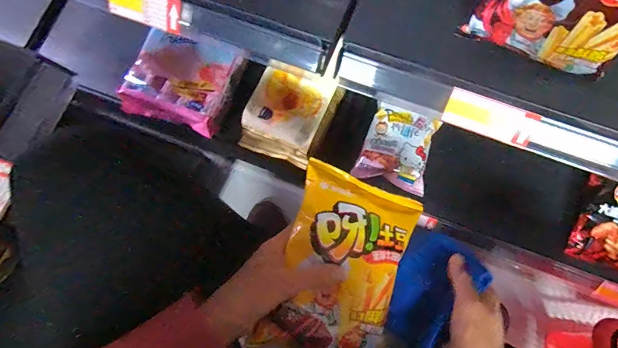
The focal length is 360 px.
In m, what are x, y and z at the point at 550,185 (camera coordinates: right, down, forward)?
(0.454, 0.022, 0.642)

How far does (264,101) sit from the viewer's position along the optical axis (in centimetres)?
64.5

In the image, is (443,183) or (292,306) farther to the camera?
(443,183)

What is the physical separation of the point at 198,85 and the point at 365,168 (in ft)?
1.077

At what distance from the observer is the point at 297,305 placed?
1.174 feet

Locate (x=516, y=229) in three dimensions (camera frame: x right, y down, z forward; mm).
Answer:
(408, 110, 673)

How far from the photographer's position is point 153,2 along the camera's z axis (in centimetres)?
43.1

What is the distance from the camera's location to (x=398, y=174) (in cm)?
61.5

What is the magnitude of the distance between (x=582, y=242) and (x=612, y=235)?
44 millimetres

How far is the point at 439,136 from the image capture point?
0.788m

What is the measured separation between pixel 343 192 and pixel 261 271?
0.116 m

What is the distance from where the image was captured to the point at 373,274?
0.373 metres

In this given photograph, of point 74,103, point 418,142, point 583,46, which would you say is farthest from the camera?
point 74,103

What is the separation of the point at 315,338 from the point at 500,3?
35.5 cm

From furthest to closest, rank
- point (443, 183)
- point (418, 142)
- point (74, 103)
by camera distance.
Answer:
point (443, 183) > point (74, 103) > point (418, 142)

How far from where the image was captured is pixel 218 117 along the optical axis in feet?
2.256

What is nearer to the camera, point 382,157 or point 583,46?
point 583,46

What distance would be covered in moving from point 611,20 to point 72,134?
81.1cm

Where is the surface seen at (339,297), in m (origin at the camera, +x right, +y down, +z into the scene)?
(0.032, 0.126, 0.367)

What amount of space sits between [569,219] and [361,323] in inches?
19.30

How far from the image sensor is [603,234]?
54.6 cm

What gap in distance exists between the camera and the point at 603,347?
421 mm

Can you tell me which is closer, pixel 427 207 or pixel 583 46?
pixel 583 46
